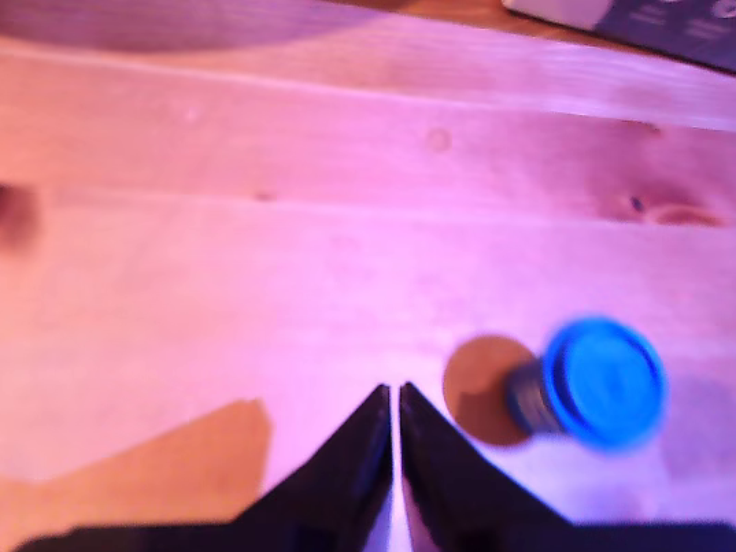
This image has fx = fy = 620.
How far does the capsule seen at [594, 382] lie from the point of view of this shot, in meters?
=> ~0.173m
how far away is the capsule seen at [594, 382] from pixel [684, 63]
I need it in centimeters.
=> ~19.4cm
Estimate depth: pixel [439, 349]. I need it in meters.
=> ~0.214m
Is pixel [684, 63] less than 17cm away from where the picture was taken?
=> no
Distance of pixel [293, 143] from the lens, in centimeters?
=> ~22.8cm
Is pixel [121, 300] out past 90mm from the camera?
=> yes
